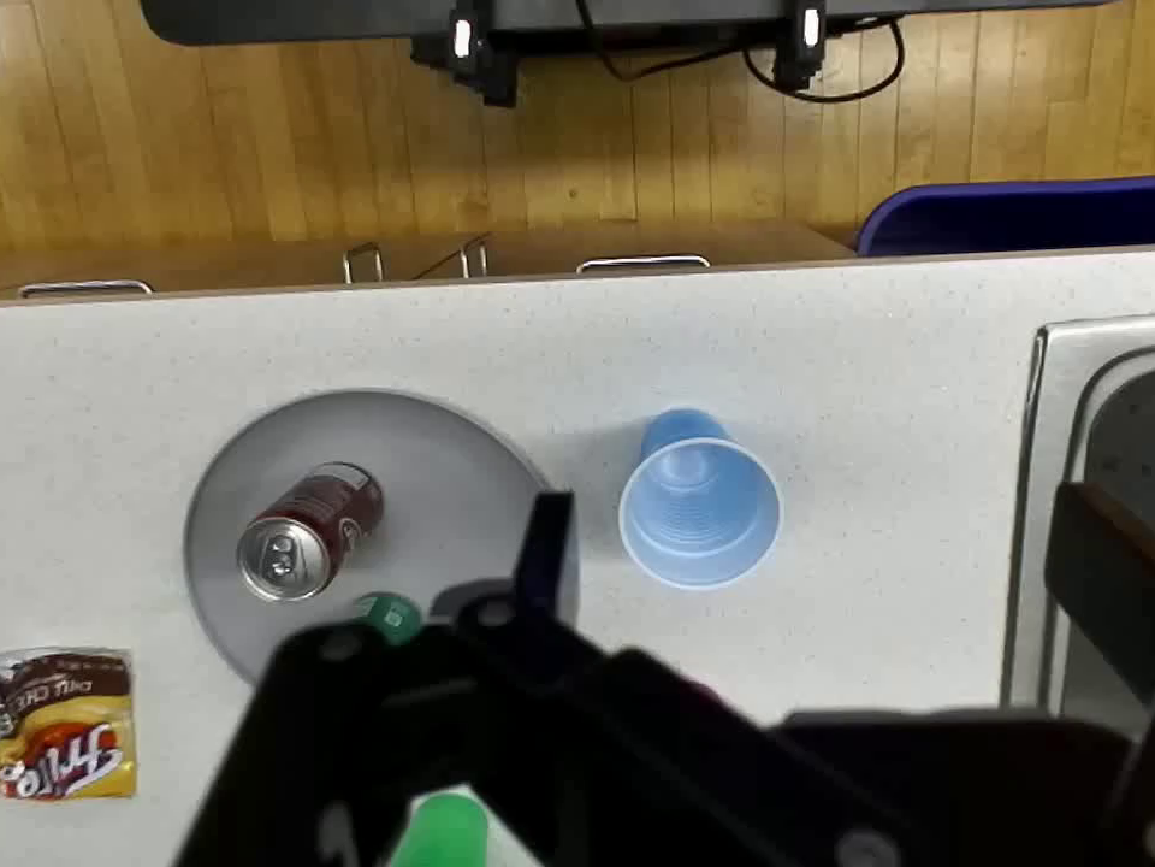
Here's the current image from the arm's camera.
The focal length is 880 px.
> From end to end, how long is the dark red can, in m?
0.109 m
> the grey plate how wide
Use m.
0.147 m
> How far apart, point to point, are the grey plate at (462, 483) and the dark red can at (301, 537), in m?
0.125 m
